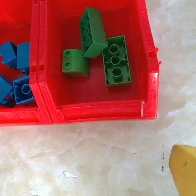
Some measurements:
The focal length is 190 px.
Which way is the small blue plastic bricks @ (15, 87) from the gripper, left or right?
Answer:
left
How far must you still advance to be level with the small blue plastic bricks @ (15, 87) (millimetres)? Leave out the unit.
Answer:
155
